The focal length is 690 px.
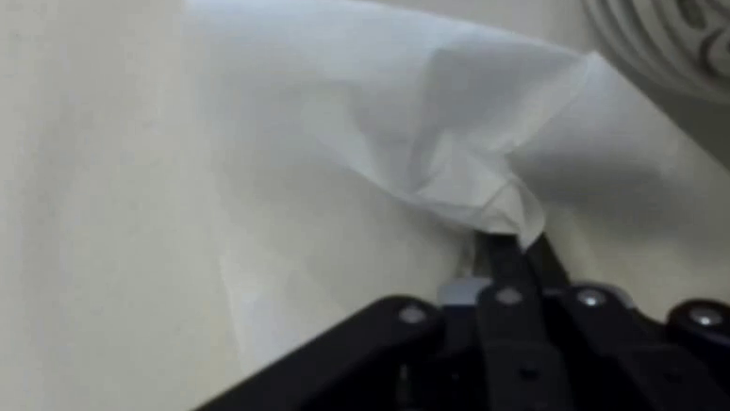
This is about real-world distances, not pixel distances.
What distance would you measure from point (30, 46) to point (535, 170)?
4.31 inches

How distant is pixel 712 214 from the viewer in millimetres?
168

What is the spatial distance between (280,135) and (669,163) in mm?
89

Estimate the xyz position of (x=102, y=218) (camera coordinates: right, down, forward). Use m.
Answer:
(-0.056, 0.003, 0.150)

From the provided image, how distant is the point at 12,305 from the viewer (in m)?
0.15

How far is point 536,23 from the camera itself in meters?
0.16

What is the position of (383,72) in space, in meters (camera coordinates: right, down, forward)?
(0.004, -0.028, 0.146)

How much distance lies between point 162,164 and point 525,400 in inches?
3.67

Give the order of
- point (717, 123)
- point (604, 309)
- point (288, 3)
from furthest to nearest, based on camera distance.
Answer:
point (717, 123), point (288, 3), point (604, 309)

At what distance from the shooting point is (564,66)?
148 mm

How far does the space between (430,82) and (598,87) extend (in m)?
0.04

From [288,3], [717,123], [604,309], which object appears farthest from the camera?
[717,123]

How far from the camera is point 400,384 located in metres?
0.12

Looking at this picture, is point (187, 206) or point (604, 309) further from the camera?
point (187, 206)

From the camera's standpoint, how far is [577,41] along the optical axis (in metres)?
0.16

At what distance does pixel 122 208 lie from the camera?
150mm

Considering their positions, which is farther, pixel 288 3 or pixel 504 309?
pixel 288 3

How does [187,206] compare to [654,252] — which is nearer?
[187,206]

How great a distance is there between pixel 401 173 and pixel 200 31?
0.05 meters

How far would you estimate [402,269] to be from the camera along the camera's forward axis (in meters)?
0.17

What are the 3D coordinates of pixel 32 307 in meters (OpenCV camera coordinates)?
(-0.072, 0.022, 0.153)

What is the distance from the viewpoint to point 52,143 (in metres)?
0.14

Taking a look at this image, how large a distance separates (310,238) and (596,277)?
0.07 meters
